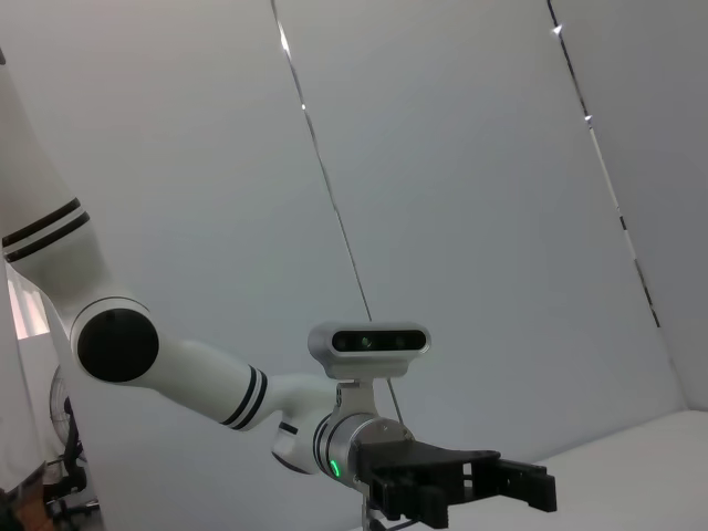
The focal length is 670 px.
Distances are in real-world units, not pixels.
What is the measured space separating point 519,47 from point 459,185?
228mm

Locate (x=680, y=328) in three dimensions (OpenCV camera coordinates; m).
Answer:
(0.446, 0.085, 0.944)

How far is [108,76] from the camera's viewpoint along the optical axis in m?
0.897

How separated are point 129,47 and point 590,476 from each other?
811 millimetres

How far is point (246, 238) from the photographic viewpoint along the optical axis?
2.985ft

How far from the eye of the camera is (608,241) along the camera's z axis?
99.5 cm

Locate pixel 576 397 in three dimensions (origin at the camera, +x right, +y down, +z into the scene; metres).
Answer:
(0.311, 0.189, 0.973)

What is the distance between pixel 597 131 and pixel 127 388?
749mm

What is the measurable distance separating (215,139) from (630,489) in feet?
2.194

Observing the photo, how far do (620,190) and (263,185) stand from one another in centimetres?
51.2

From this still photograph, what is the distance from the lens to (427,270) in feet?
3.121

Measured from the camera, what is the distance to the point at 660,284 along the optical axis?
3.136ft

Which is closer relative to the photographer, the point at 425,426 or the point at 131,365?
the point at 131,365

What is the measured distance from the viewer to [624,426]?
0.978m

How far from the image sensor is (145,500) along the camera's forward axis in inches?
33.91

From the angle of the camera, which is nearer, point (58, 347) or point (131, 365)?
point (131, 365)

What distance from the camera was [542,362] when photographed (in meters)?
0.969

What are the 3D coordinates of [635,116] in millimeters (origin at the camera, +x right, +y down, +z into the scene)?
(364, -200, 899)

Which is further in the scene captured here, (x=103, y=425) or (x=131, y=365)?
(x=103, y=425)

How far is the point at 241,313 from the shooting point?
901 millimetres

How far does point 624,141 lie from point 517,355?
334mm
